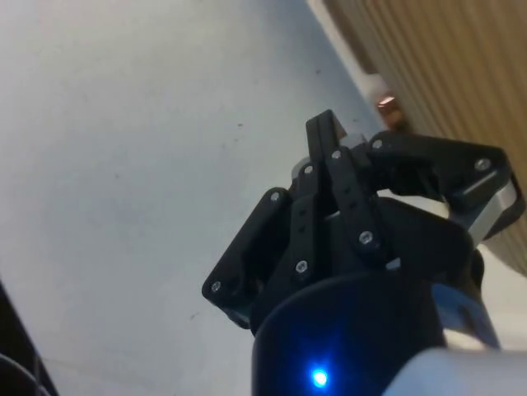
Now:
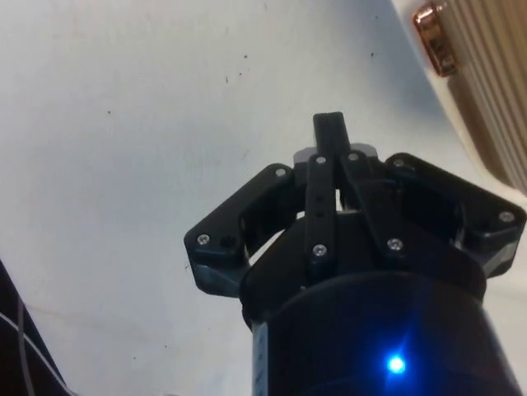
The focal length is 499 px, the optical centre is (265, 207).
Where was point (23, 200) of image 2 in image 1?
[39, 259]
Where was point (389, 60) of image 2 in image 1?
[372, 124]
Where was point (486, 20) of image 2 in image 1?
[433, 111]
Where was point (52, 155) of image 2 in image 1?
[66, 217]
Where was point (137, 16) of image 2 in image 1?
[142, 94]
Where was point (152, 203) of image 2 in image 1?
[159, 257]
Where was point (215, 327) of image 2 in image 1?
[222, 374]
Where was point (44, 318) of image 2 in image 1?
[59, 369]
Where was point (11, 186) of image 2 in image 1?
[29, 246]
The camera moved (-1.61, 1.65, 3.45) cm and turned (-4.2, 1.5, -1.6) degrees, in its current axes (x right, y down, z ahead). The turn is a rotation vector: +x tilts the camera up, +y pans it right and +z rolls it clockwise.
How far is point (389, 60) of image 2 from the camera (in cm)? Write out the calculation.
In image 1: (372, 124)
Lens distortion: small
Corrected for the turn = (372, 124) rotated by (4.2, -1.5, 1.6) degrees = (363, 89)
Shift in y = 89 − 60 = 29 px
Pixels from centre = 89 − 207 = -118 px
Depth = (focal length × move down − pixels from centre × move ahead) / shift = (499 × 1.65 − (-118) × 3.45) / 29 = (823.35 − (-407.1)) / 29 = 1230.45 / 29 = 42.4 cm
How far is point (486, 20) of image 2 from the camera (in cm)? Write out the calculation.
In image 1: (433, 111)
Lens distortion: small
Corrected for the turn = (433, 111) rotated by (4.2, -1.5, 1.6) degrees = (424, 78)
Shift in x = 424 − 486 = -62 px
Pixels from centre = 424 − 265 = 159 px
Depth = (focal length × move right − pixels from centre × move ahead) / shift = (499 × (-1.61) − 159 × 3.45) / (-62) = (-803.39 − 548.55) / (-62) = -1351.94 / (-62) = 21.8 cm
